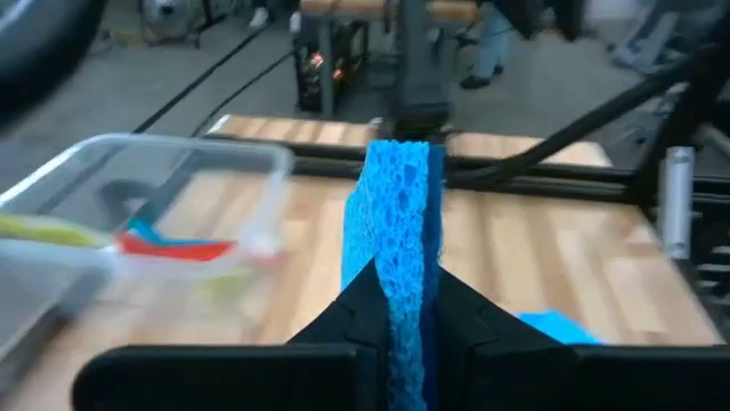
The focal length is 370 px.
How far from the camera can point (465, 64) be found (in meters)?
3.151

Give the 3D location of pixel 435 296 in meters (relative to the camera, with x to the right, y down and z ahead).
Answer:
(0.014, 0.018, 0.078)

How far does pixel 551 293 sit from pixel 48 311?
1.885 feet

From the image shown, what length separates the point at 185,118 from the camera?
2564 mm

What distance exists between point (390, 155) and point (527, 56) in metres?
3.985

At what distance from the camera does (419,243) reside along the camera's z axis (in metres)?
0.078

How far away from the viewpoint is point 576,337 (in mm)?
346

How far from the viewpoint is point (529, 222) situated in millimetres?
547

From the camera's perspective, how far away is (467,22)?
1610 mm

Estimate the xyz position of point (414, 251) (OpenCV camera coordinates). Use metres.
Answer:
(0.010, 0.009, 0.078)

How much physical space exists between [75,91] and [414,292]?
12.361 ft

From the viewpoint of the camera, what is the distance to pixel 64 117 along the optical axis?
2.577 meters

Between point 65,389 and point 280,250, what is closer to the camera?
point 65,389

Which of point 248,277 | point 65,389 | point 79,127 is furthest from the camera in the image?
point 79,127

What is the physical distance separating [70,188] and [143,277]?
0.189m

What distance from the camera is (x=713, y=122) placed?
47.3 centimetres

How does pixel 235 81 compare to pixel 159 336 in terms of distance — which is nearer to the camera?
pixel 159 336

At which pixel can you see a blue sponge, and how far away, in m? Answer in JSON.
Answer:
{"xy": [397, 228], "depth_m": 0.080}
